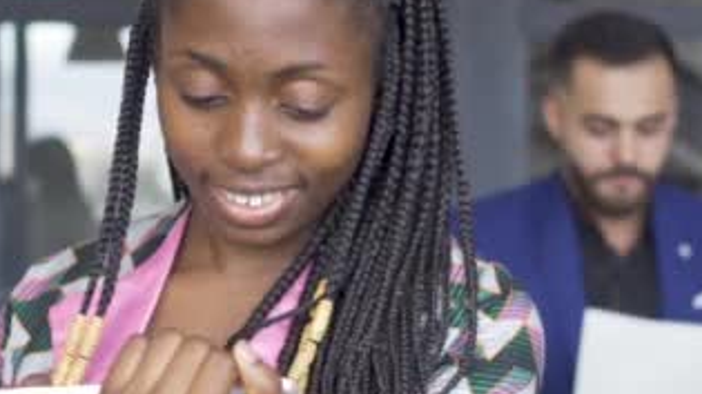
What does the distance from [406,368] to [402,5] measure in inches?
10.3

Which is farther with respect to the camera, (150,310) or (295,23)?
(150,310)

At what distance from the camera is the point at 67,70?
341 centimetres

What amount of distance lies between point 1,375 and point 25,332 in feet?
0.14

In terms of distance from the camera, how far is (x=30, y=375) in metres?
1.20

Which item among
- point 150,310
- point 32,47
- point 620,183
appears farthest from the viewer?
point 32,47

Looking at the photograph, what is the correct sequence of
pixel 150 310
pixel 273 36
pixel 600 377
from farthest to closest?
1. pixel 600 377
2. pixel 150 310
3. pixel 273 36

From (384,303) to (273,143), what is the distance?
16 centimetres

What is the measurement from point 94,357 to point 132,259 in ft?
0.30

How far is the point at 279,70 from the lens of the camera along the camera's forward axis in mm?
1038

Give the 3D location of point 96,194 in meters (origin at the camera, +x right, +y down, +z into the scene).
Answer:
(-0.56, 0.00, 3.51)

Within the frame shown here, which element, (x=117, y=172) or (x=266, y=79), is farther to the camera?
(x=117, y=172)

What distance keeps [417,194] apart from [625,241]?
5.26ft

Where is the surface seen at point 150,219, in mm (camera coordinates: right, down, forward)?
(-169, 19, 1343)

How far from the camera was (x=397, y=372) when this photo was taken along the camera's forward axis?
1107 mm

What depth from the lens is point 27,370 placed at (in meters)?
1.21

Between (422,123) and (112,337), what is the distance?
11.6 inches

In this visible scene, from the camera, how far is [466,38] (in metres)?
3.34

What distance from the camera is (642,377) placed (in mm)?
1984

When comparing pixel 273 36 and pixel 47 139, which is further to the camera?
pixel 47 139

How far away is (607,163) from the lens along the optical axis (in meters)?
2.55

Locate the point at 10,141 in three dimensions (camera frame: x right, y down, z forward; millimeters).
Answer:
(-716, -116, 3362)

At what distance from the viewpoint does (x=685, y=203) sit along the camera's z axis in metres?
2.69
